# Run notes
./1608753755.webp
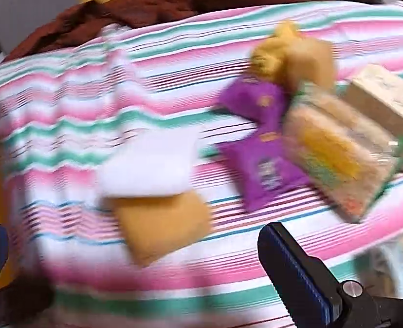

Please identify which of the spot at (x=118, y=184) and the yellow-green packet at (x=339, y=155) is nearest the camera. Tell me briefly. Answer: It's the spot at (x=118, y=184).
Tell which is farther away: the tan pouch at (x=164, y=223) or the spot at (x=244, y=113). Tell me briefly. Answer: That's the spot at (x=244, y=113).
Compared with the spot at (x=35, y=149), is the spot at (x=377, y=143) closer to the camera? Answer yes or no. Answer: Yes
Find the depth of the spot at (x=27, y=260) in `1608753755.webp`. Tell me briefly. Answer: Close to 176 millimeters.
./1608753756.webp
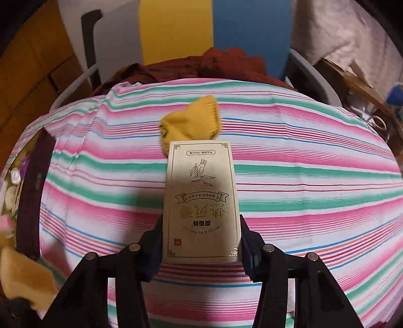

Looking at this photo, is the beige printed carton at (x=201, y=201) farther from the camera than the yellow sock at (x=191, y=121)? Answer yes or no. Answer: No
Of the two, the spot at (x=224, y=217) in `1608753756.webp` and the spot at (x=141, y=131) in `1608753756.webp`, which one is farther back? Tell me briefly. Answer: The more distant is the spot at (x=141, y=131) in `1608753756.webp`.
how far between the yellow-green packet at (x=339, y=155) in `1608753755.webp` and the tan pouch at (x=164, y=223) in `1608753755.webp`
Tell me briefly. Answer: Roughly 135 millimeters in a straight line.
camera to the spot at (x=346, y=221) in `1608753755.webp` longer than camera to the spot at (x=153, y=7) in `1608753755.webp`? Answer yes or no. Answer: No
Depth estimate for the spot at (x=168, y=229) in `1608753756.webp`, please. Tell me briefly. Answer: Around 95 millimeters.
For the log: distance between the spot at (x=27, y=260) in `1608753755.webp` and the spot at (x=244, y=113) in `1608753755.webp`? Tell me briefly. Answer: 227 millimeters or so.
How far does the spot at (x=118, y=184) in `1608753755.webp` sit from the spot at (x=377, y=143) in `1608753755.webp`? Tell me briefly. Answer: Somewhere around 187 millimeters.
